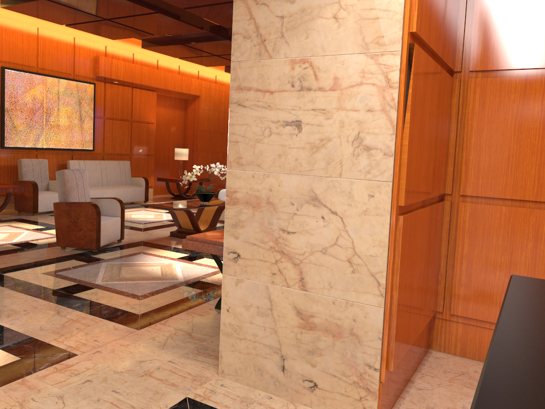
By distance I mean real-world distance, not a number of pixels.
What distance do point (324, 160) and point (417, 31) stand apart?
0.74m

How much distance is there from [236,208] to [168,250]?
11.9 ft

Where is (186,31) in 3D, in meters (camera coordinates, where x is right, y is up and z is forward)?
(-1.48, 2.64, 8.08)

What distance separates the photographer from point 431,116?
2574 millimetres

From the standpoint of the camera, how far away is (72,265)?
5030 millimetres

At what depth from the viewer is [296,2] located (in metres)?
2.39

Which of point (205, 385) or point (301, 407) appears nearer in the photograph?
point (301, 407)

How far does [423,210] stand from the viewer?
2595 mm

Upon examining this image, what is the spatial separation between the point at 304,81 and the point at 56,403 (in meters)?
2.05

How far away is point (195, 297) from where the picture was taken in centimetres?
414

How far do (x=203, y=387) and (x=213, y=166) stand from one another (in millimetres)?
4744

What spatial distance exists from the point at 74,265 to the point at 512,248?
13.8 ft

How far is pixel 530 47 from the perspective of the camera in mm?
2855

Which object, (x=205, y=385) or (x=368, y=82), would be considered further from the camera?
(x=205, y=385)

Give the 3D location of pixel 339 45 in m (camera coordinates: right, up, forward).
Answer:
(0.33, 0.68, 2.29)

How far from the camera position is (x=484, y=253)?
3.03 metres

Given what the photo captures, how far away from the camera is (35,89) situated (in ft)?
29.3

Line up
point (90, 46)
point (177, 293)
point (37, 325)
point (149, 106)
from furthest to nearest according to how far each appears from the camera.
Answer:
point (149, 106), point (90, 46), point (177, 293), point (37, 325)

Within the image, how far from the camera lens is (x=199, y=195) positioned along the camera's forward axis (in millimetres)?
6958

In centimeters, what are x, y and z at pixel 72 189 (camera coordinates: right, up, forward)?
(-248, -5, 584)

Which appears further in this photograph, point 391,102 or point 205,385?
point 205,385

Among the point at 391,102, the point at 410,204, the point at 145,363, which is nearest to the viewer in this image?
the point at 391,102

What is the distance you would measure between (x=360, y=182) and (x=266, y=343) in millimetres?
1028
